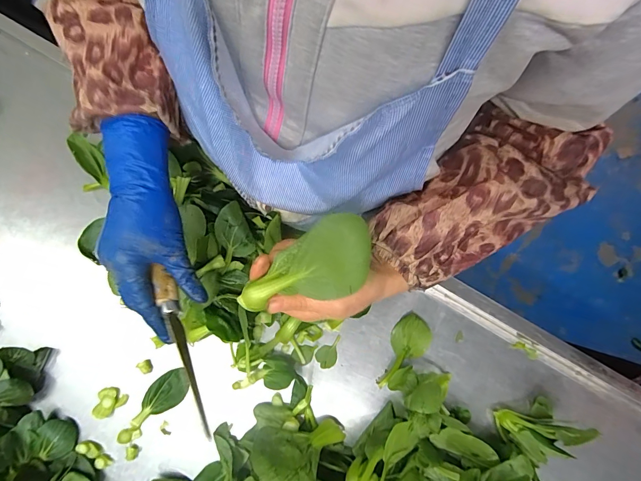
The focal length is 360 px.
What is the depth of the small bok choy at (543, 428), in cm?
39.9
